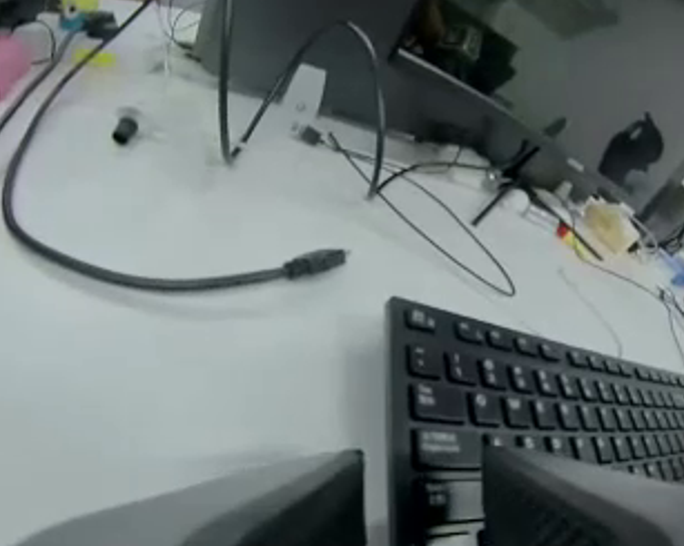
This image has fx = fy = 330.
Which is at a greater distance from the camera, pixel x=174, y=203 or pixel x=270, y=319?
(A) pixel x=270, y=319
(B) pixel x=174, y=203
B

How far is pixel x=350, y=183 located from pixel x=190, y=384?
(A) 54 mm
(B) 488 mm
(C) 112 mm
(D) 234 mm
D

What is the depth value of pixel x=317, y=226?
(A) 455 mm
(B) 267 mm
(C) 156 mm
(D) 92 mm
B

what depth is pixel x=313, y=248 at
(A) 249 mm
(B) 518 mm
A

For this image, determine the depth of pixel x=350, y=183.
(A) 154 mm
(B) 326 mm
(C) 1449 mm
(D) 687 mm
B

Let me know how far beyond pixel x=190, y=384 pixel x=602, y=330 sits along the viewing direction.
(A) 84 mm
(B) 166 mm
B

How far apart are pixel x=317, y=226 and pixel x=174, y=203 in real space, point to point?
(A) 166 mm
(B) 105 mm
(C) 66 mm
B

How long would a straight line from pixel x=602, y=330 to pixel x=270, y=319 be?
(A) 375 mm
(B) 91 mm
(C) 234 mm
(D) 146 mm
A

